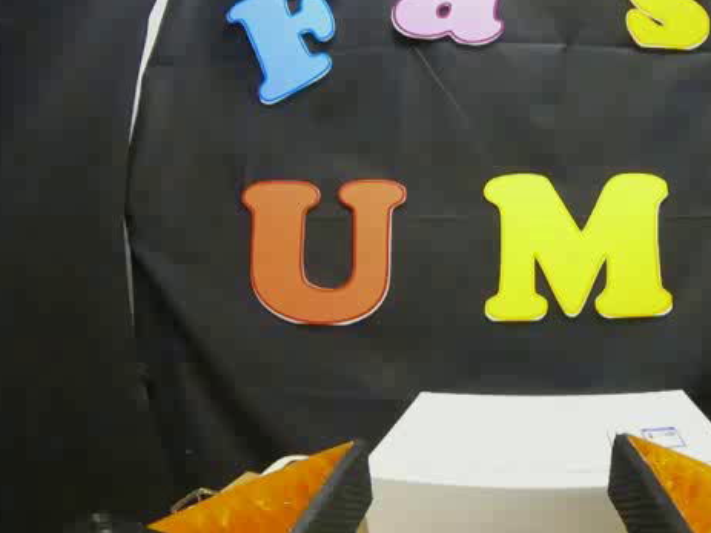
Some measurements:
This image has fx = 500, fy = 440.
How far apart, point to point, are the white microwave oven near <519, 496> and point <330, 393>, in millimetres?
Roughly 539 mm.
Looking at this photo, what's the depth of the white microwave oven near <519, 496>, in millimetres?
Roughly 407 mm.
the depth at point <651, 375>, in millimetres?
Roughly 758 mm.
